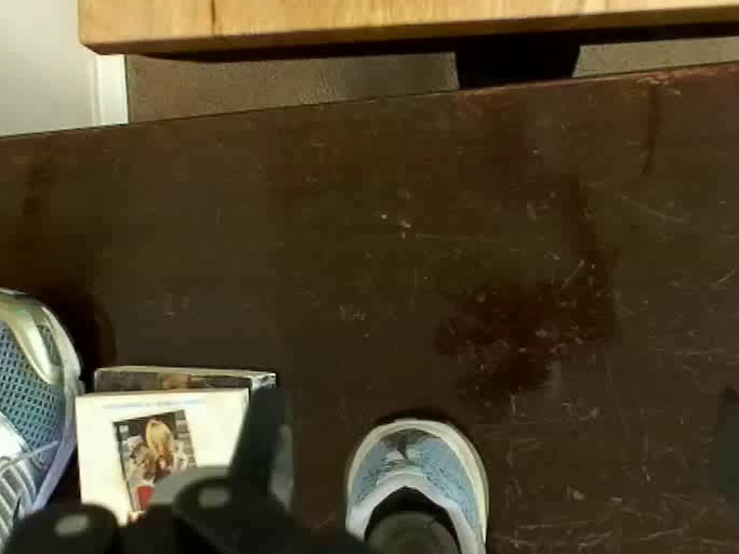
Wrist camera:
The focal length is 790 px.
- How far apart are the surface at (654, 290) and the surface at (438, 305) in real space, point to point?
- 13.0 cm
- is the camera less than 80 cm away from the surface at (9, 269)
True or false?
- true
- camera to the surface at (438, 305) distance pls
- 50.4 cm
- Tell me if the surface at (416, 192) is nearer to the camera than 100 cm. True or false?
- true
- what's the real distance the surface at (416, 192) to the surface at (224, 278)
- 13.9 cm
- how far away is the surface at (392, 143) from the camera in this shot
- 50.8 cm
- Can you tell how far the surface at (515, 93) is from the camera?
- 49.5 cm
